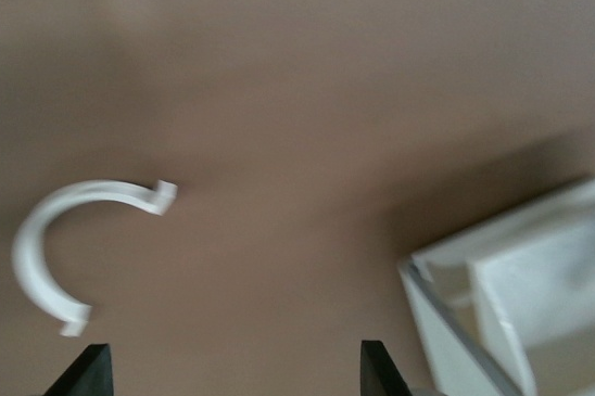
Input: Should the TCP slide left or right to align with the white C-shaped clip at (29, 250)?
Output: Left
Input: Determine the axial distance between the fingertips and the white C-shaped clip at (29, 250).
Output: 9.5 in
